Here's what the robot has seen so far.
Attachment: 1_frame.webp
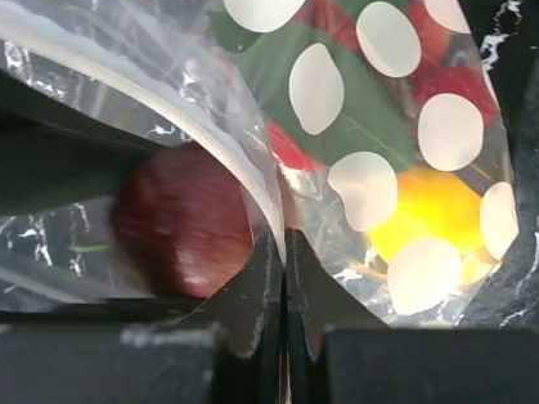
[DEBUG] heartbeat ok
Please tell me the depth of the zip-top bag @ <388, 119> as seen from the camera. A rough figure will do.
approx. 18 cm

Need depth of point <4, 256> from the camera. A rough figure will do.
approx. 48 cm

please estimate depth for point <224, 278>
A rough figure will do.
approx. 15 cm

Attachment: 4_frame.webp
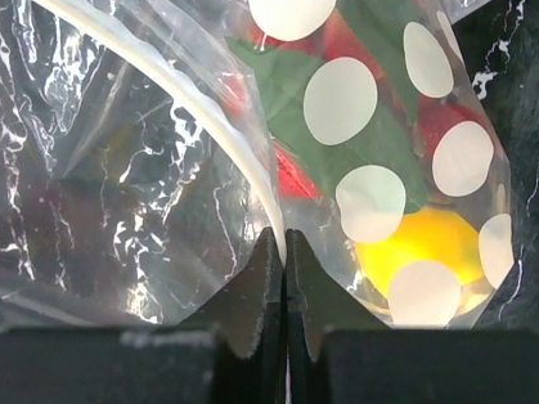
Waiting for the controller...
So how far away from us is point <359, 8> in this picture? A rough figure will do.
approx. 17 cm

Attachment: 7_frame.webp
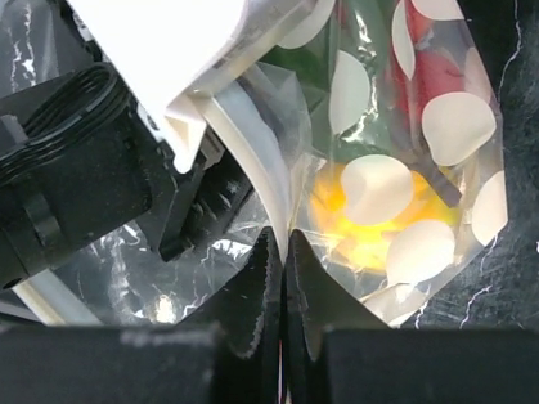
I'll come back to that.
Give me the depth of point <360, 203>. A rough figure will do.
approx. 18 cm

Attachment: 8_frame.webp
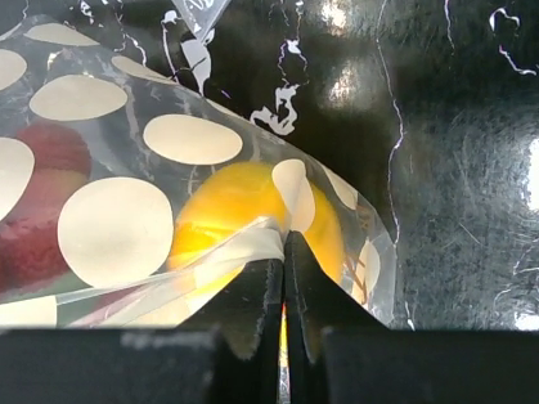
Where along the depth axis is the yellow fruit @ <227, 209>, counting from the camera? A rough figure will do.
approx. 14 cm

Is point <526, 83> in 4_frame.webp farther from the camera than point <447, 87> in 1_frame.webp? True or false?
true

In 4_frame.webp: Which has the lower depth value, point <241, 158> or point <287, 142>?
point <241, 158>

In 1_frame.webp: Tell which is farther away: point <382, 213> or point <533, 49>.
point <533, 49>

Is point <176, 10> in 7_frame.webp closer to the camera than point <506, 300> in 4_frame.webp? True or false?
true

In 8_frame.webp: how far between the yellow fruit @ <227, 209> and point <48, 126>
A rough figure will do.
approx. 6 cm

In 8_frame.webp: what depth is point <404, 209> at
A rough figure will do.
approx. 20 cm

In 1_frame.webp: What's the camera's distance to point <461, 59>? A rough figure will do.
approx. 20 cm

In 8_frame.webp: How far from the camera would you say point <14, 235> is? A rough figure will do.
approx. 13 cm

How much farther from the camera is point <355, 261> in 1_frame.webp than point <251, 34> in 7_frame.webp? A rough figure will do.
6 cm

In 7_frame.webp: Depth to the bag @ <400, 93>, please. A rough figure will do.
approx. 17 cm

